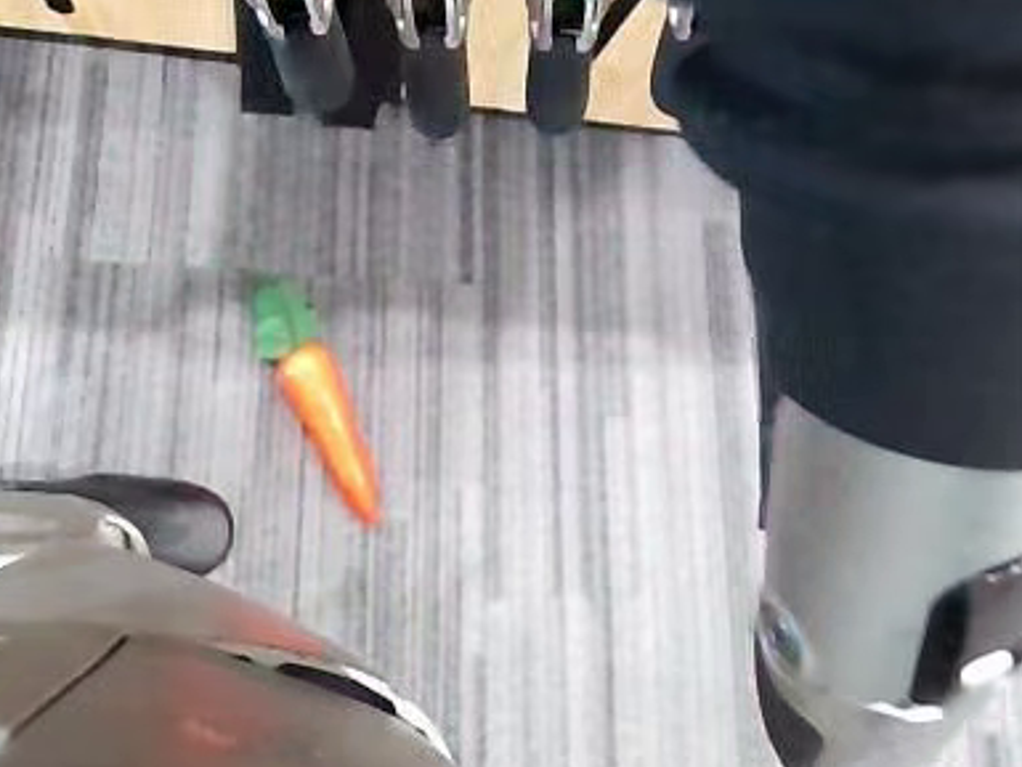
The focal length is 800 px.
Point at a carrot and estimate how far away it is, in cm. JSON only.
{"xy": [288, 333], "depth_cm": 61.3}
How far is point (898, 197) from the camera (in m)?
0.065
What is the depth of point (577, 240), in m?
0.709
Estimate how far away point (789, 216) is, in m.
0.073
